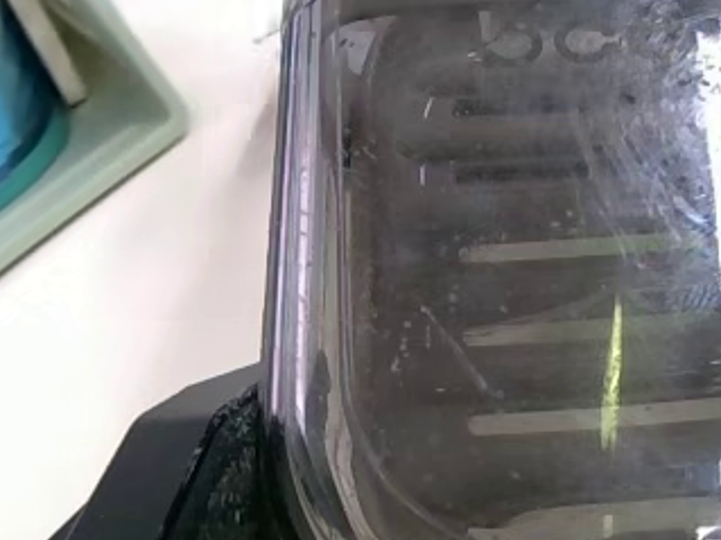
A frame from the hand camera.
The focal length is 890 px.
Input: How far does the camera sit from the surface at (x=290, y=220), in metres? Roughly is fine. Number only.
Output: 0.09
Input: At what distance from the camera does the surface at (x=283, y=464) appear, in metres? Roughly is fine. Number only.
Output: 0.08
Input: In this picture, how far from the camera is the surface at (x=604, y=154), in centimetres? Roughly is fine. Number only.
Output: 9
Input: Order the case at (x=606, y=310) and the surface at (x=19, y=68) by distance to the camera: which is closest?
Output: case at (x=606, y=310)
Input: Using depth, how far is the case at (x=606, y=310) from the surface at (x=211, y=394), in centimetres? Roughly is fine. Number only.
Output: 4
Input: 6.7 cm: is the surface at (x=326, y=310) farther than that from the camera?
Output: yes
